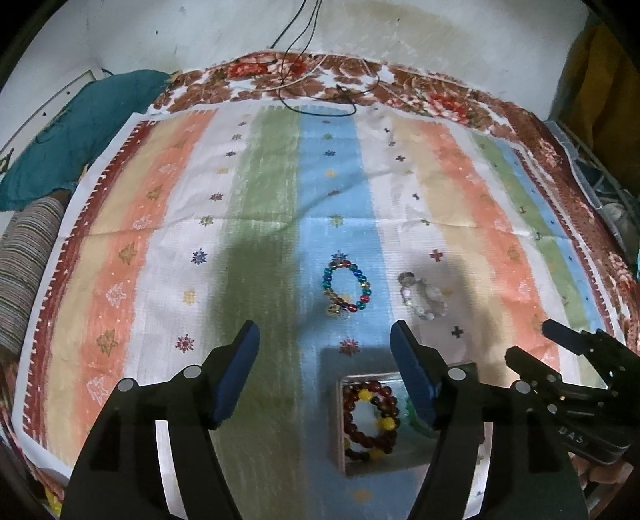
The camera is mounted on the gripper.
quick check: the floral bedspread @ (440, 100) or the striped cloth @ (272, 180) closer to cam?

The striped cloth

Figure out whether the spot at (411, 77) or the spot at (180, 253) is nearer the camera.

The spot at (180, 253)

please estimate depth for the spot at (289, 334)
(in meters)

0.258 m

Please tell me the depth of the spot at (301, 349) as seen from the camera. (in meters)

0.251 m

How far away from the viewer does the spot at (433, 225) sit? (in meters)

0.358 m

